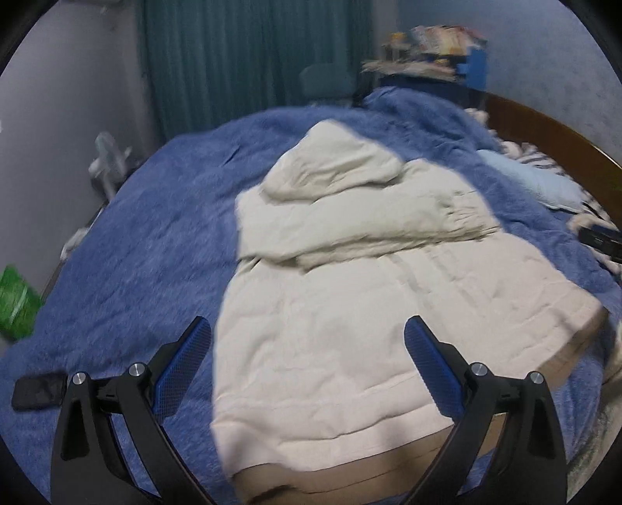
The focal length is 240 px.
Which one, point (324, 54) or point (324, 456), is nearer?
point (324, 456)

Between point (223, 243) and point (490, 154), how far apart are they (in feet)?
3.145

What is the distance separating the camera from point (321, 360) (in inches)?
8.00

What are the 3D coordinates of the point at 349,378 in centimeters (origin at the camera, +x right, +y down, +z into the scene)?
(3.4, 10.5, 18.3)

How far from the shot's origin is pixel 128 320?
0.249m

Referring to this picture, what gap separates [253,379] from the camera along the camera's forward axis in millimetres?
189

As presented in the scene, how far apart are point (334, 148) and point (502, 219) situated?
438mm

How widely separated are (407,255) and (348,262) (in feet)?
0.298

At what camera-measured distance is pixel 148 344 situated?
0.760ft

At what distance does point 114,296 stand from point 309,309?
0.342 meters

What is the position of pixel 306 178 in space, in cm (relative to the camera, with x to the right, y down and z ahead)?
(-0.6, -14.6, 44.4)

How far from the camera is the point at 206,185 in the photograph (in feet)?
1.729

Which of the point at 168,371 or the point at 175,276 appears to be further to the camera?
the point at 175,276

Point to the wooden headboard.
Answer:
[552,136]

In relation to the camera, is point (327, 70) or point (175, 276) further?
point (327, 70)

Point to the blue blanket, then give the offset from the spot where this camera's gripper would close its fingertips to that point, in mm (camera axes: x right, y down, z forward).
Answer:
(136,241), offset (-368, -64, 282)

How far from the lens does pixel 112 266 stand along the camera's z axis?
1.180 ft

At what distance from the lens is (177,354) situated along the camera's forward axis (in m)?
0.076

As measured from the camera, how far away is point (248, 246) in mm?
349
